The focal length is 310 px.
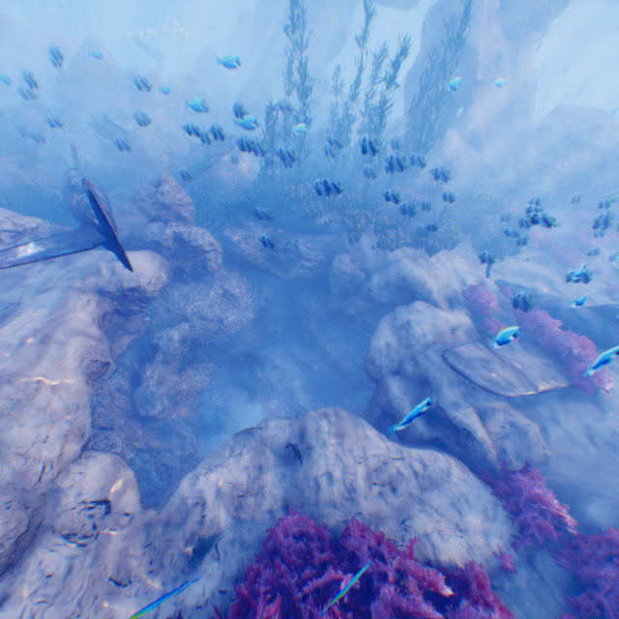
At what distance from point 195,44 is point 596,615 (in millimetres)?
76464

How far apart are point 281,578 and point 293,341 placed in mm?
10621

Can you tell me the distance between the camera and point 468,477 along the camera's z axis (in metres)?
6.79

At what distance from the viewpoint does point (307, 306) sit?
1342cm

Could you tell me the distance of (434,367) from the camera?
28.3ft

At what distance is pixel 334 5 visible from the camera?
26.6m

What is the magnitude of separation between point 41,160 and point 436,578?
21915mm

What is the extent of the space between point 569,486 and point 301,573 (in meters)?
5.94

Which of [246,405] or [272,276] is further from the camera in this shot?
[246,405]

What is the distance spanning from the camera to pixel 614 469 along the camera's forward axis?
6.64m

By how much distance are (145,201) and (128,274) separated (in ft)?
10.8

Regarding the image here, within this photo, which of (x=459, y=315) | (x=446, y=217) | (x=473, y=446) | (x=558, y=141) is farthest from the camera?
(x=558, y=141)

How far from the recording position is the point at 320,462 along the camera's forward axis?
6660 mm

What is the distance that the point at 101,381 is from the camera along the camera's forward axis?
6.92m

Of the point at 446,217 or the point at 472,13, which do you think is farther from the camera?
the point at 472,13

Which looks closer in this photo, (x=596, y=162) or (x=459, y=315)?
(x=459, y=315)

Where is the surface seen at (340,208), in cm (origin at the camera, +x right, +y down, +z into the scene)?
(137, -440, 1346)

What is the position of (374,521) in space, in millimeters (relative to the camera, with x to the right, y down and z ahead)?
(1220, 3968, 5785)

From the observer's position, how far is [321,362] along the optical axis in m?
13.9

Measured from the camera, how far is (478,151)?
2059 cm

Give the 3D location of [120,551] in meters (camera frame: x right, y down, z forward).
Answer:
(-3.14, 4.02, 5.14)

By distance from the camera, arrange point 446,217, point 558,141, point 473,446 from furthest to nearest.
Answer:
point 558,141 > point 446,217 > point 473,446

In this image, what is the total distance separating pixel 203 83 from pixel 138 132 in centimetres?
2161
